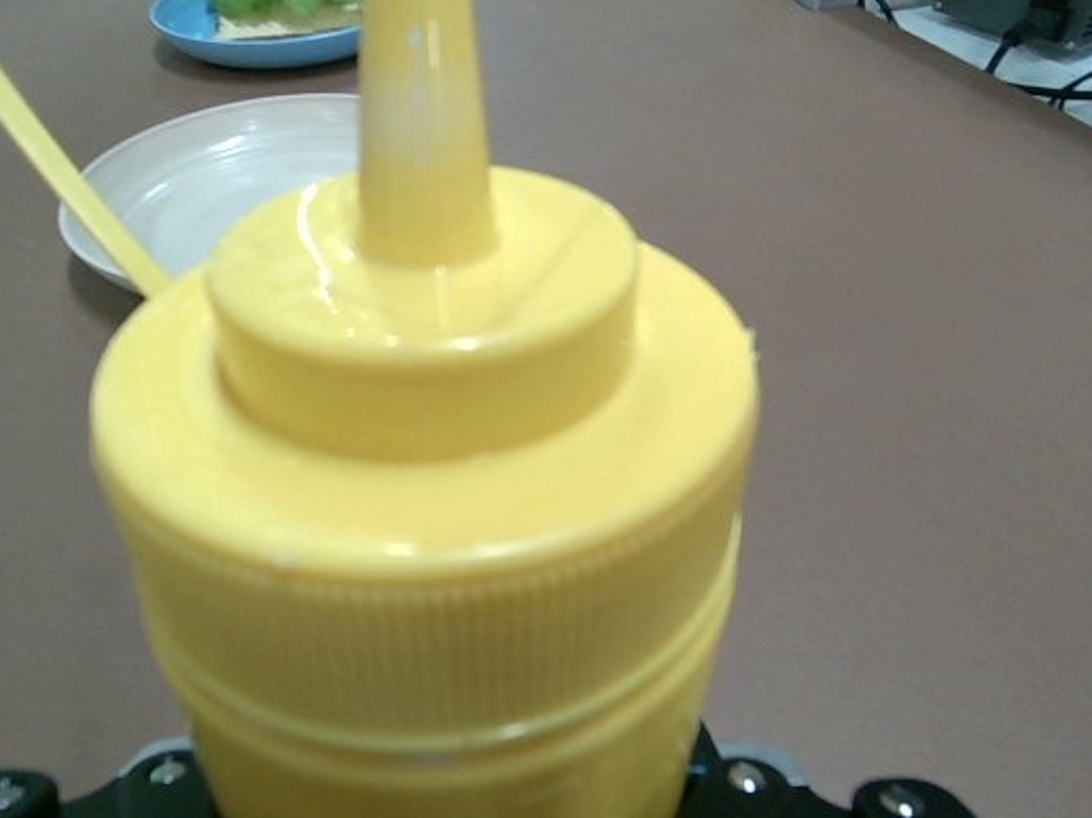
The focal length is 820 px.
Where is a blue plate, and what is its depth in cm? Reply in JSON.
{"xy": [185, 20], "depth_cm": 61.2}
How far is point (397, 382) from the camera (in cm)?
6.9
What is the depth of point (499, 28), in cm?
63.0
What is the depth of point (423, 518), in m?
0.068
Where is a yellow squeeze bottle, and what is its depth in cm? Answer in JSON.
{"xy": [420, 446], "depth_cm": 7.1}
